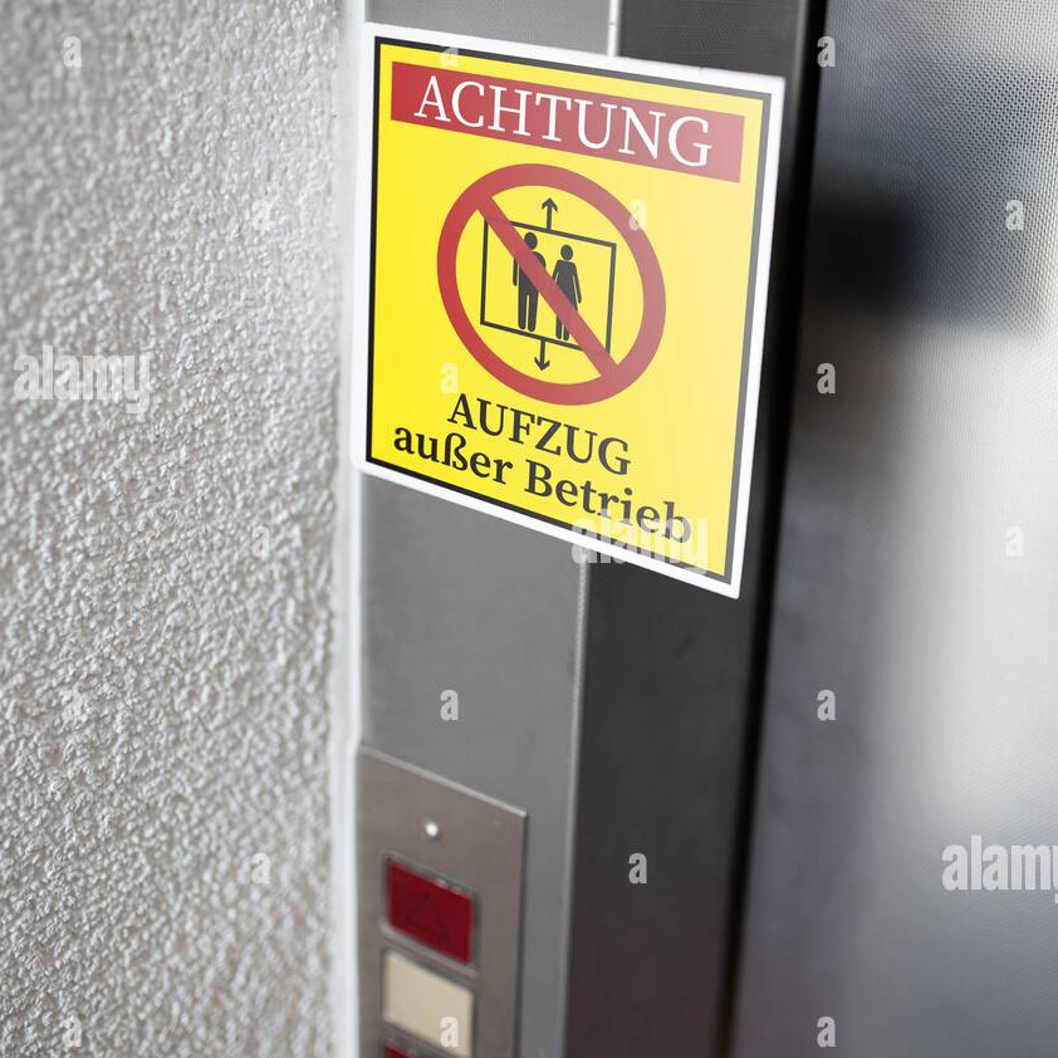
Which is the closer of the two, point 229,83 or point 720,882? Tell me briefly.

point 229,83

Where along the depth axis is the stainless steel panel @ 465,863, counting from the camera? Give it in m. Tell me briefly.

Roughly 0.969 m from the viewpoint.

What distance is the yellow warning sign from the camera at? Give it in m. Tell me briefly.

Depth: 0.844 m.

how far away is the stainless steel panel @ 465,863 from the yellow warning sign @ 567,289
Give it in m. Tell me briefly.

Roughly 0.275 m in a straight line.

